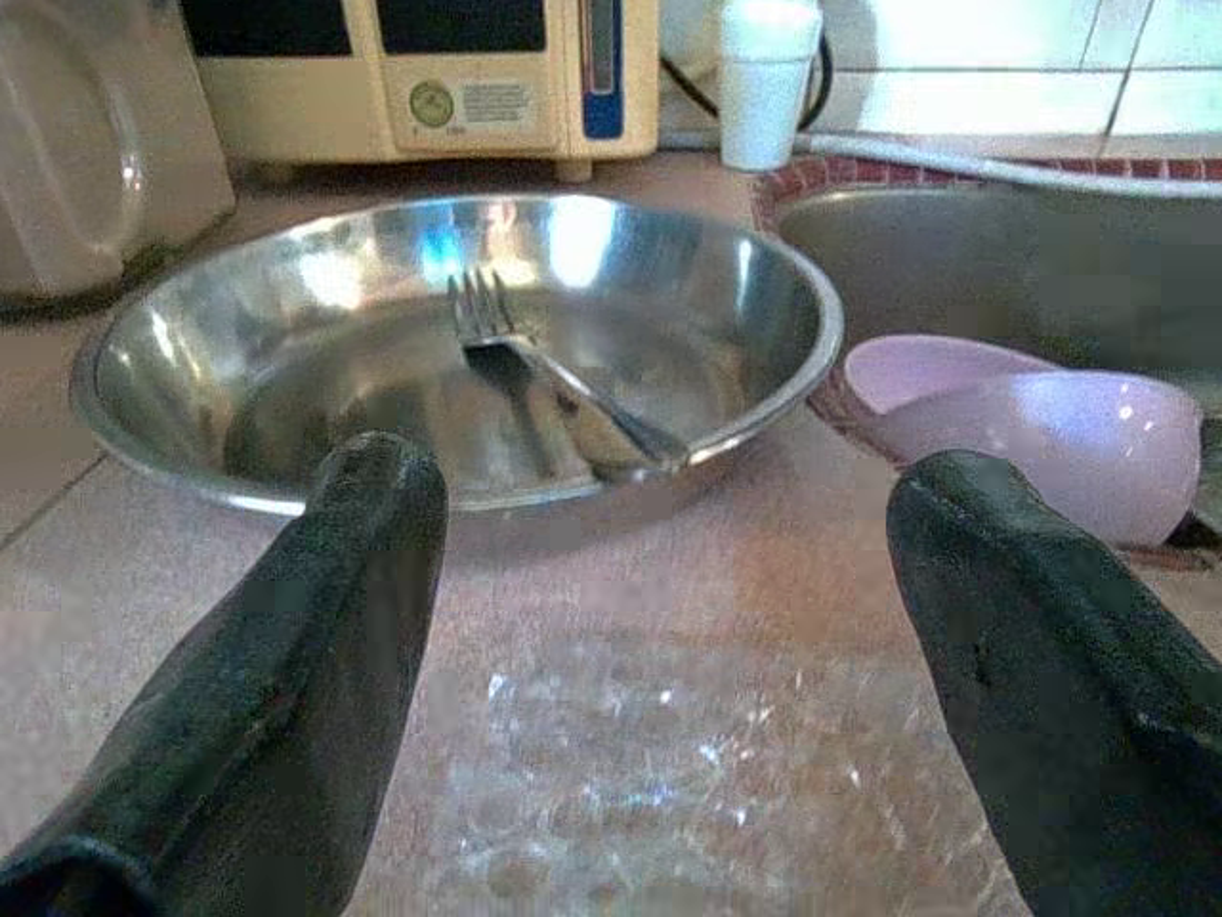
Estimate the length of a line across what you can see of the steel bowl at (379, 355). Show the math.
Actual size ≈ 16.8 cm
Endpoints: (76, 359), (834, 351)
Size in the image = √((834 − 76)² + (359 − 351)²) = 758 px
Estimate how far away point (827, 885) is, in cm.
11.0
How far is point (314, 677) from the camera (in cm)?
6.1
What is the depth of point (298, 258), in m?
0.246
